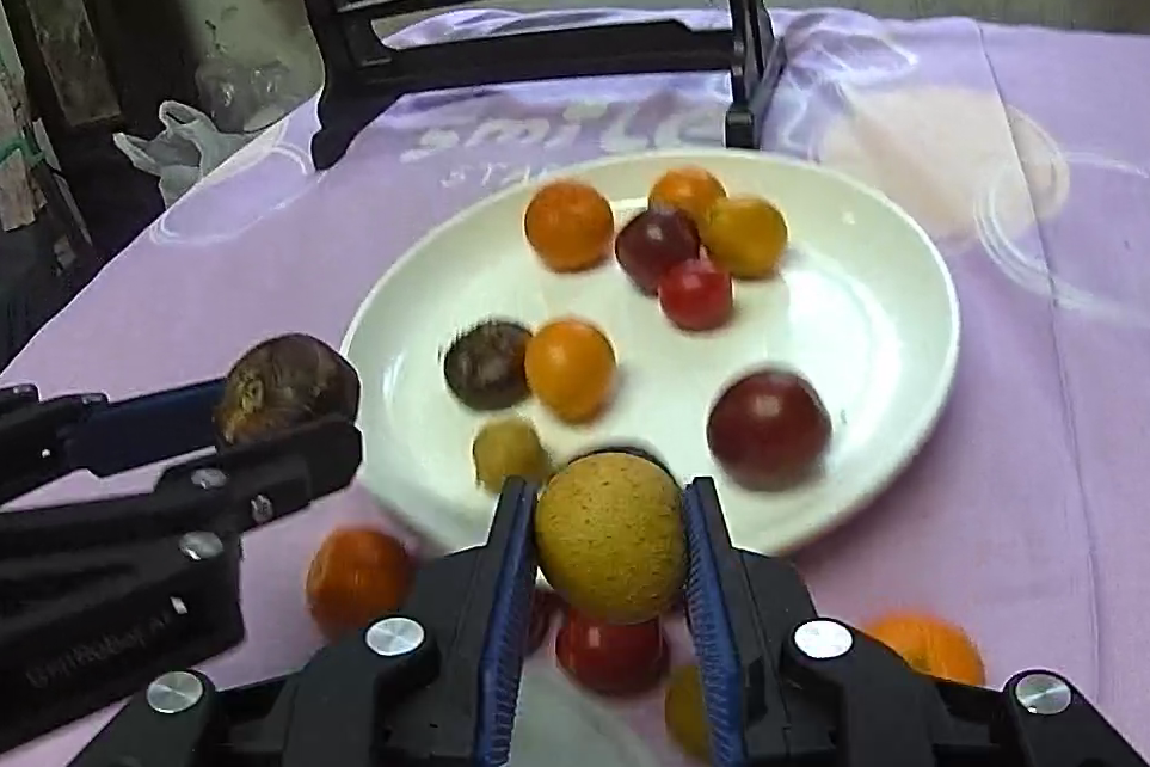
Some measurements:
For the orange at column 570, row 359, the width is 0.037 m.
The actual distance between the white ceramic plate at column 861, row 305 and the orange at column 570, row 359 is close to 0.128 m.
